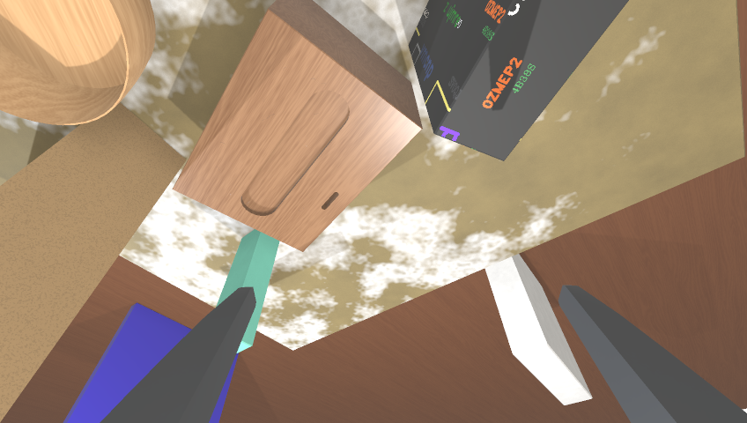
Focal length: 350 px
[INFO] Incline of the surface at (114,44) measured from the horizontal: 0 deg
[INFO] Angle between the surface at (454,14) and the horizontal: 90 deg
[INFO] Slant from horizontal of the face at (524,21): 0 deg
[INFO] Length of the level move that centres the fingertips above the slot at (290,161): 7.2cm
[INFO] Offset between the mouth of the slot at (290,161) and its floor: 0.4cm
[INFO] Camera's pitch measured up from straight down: 41 deg
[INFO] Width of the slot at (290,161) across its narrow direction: 2.6cm
